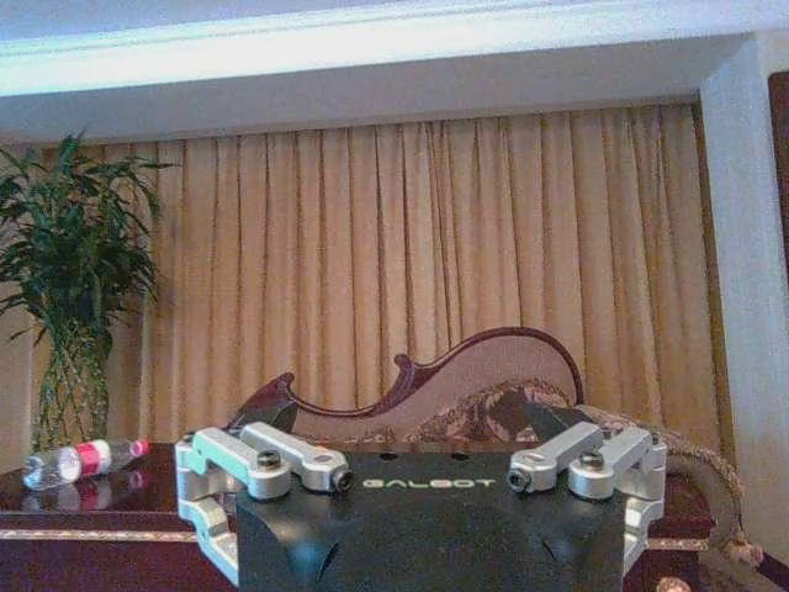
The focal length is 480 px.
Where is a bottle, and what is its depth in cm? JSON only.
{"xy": [47, 469], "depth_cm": 80.8}
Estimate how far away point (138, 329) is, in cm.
298.2
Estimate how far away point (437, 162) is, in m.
2.893
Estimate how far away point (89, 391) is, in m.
2.319
